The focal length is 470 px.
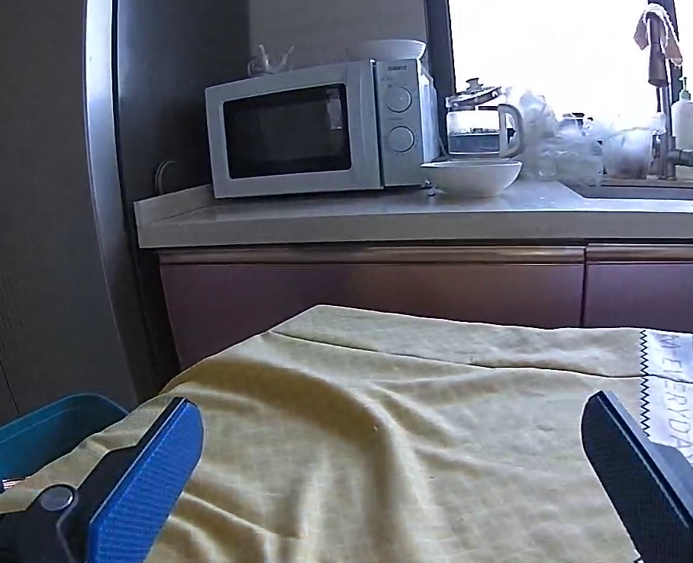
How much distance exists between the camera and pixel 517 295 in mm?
654

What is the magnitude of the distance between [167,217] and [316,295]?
358 millimetres

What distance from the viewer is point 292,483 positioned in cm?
26.5

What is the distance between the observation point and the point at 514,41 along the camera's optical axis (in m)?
1.138

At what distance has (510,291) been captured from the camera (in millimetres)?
656

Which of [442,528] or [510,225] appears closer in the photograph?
[442,528]

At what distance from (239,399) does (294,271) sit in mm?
393

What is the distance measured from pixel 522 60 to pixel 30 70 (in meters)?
1.217

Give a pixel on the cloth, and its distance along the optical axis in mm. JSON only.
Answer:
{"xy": [425, 468], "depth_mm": 269}

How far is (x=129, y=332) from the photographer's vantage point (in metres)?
0.806

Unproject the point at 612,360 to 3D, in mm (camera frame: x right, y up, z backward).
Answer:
(226, -69, -352)

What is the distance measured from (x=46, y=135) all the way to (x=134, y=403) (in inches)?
20.91

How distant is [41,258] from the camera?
2.593 ft

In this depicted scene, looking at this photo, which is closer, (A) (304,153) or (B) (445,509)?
(B) (445,509)

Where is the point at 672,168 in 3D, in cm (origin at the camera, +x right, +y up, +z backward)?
(80.1, 27.9, -93.1)

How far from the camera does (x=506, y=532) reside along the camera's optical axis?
20.9 centimetres

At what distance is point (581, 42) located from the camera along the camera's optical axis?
107.9cm

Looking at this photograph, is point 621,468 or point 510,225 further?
point 510,225
